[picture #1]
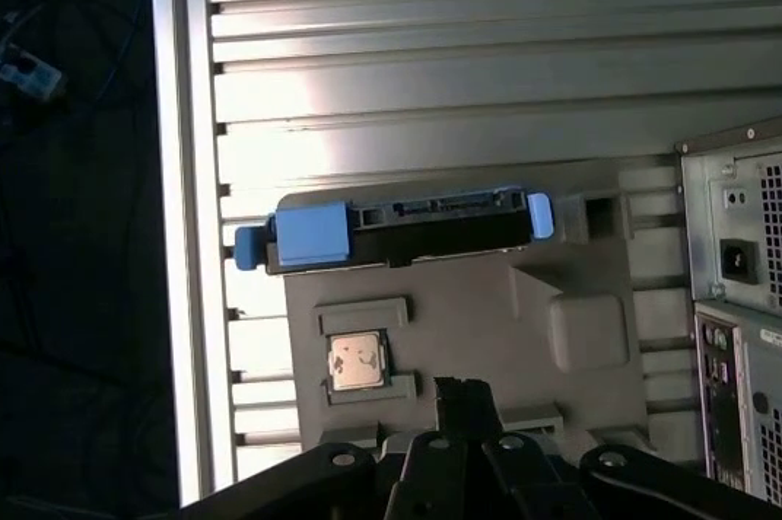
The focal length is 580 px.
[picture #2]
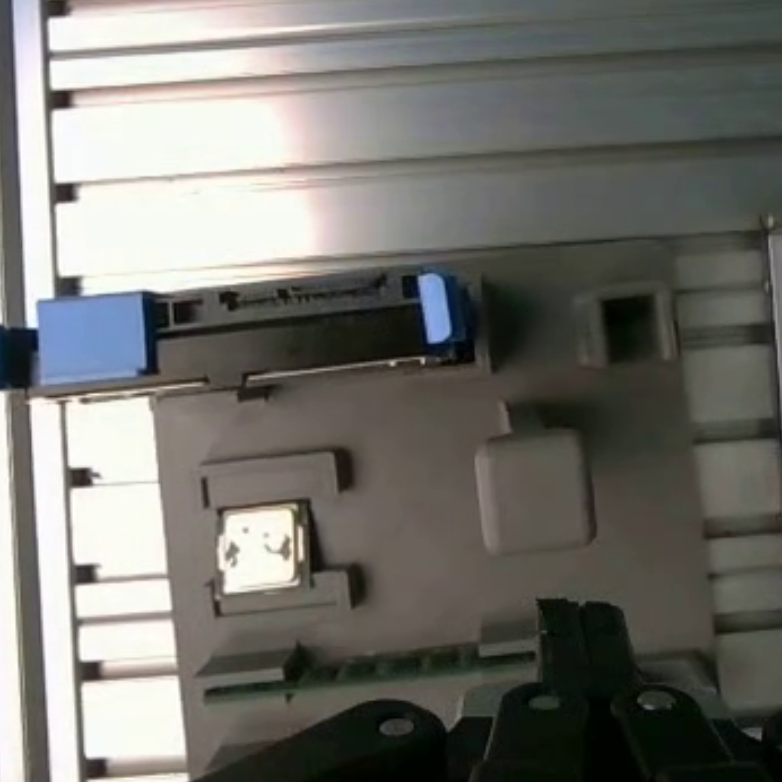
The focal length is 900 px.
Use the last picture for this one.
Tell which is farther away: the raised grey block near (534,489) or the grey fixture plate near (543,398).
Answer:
Farther: the grey fixture plate
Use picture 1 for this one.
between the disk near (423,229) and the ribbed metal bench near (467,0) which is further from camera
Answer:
The ribbed metal bench is the farther one.
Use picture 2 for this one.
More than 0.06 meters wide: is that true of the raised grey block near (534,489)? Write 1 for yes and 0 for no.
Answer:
0
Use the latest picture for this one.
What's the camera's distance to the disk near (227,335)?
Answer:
About 0.219 meters from the camera.
